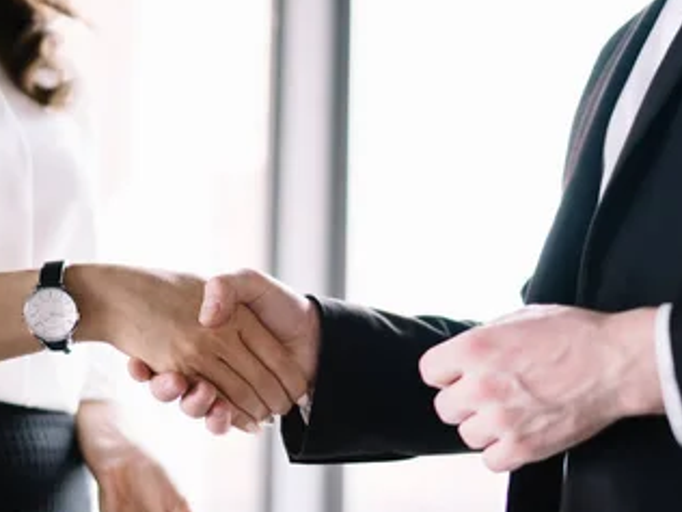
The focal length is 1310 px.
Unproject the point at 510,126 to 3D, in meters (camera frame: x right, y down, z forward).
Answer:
(0.28, -0.21, 2.15)

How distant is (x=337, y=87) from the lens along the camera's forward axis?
8.39 ft

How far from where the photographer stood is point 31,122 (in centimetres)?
157

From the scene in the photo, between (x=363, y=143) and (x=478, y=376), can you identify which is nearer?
(x=478, y=376)

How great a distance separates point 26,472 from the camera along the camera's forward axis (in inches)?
52.3

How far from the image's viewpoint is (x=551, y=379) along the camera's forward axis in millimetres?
880

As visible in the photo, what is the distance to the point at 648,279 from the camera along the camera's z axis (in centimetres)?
88

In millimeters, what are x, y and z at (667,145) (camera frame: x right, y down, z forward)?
(219, -74, 883)

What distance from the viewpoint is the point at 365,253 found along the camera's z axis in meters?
2.45

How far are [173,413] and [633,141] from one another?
160 cm

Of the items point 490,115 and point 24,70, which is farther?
point 490,115

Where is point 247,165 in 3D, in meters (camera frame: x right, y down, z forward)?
(-0.18, -0.18, 2.57)

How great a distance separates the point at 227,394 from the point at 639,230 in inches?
25.1

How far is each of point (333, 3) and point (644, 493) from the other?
1.87 meters

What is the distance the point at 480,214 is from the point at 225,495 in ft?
2.41

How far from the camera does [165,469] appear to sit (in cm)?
140

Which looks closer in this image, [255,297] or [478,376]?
[478,376]

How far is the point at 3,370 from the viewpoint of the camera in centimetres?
136

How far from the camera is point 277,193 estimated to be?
2.57m

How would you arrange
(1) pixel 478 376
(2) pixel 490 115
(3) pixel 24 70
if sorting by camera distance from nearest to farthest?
(1) pixel 478 376 → (3) pixel 24 70 → (2) pixel 490 115

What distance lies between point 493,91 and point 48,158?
35.5 inches

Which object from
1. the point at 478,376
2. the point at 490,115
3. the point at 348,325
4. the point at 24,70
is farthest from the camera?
the point at 490,115

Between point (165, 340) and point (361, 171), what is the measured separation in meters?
1.18
